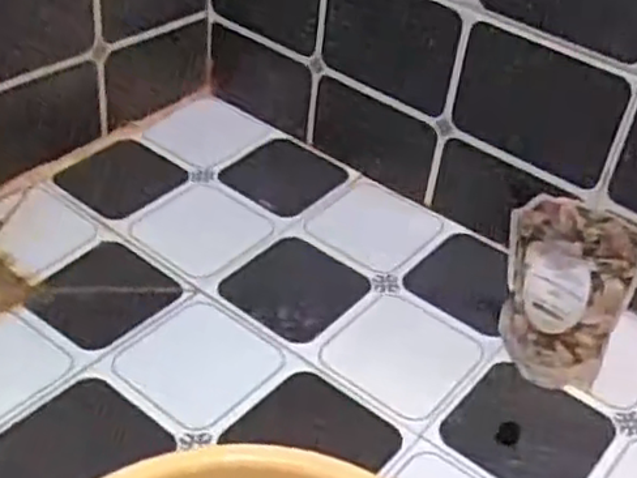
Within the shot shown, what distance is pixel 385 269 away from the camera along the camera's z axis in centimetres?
95.5

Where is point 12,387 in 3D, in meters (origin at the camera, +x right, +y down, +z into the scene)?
(-0.296, 0.143, 0.802)

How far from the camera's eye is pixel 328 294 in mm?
925

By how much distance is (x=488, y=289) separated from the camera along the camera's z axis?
93.9 cm

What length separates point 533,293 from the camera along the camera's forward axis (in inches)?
31.54

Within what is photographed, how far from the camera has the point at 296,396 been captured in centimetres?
82.9

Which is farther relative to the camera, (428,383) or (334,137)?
(334,137)

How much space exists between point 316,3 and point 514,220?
0.419 meters

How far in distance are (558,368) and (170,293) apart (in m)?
0.423

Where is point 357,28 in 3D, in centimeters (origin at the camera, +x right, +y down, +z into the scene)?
(4.7, -25.5, 100.1)

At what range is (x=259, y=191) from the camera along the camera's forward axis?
1.078m

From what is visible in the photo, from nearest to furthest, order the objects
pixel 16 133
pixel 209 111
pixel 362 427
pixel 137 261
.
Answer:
1. pixel 362 427
2. pixel 137 261
3. pixel 16 133
4. pixel 209 111

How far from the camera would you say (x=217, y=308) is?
0.892m

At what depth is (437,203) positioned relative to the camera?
104.2 centimetres

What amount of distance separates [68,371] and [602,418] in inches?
20.78

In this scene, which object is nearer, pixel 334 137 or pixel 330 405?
pixel 330 405

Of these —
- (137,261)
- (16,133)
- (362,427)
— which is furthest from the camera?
(16,133)

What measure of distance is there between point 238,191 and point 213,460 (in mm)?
513

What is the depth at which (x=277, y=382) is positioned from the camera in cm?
82.6

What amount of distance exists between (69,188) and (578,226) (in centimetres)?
65.2

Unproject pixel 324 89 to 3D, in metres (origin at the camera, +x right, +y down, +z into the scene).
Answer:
(0.008, -0.196, 1.085)

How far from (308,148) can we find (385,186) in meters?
0.142

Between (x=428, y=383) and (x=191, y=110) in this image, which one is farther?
(x=191, y=110)
